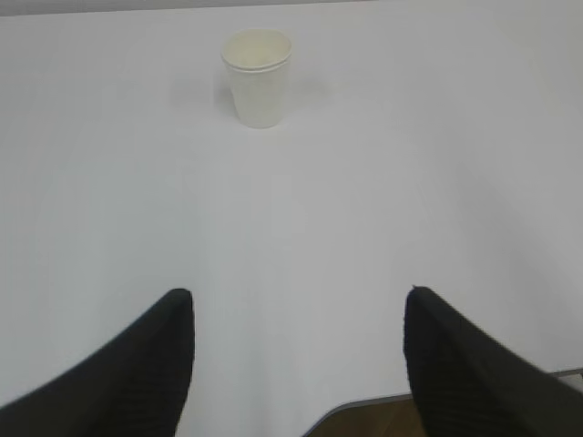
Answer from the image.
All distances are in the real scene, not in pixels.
[request] The spot at (191,399) and the spot at (543,185): distance?
[reply] Roughly 395 mm
[request] How far back from the lens is the spot at (191,399)?
[reply] Roughly 325 mm
[request] Tell me the distance between the spot at (403,299) and the spot at (13,237).
[reply] Roughly 352 mm
[request] In this picture, how far from the camera is the spot at (344,395)?
[reply] Roughly 330 mm
[request] Is the spot at (536,261) further back in the scene than the spot at (281,157)?
[reply] No
[request] how far away is the spot at (403,299) from the camera in this shot
[reply] Roughly 378 mm
[request] Please report the distance between the lens and the spot at (543,185).
[reply] Roughly 467 mm
